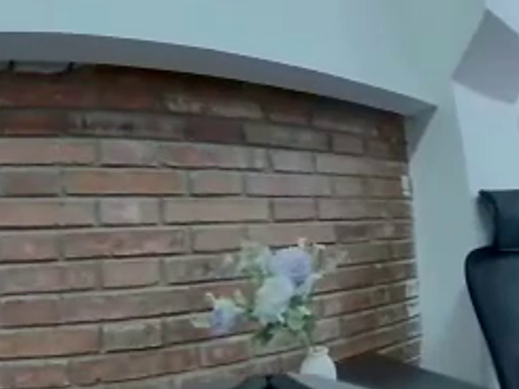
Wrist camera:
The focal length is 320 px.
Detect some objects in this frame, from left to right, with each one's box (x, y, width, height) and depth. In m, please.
pale artificial flower bouquet: [206, 240, 128, 136]; 0.433 m
white flower vase: [300, 346, 38, 34]; 0.490 m

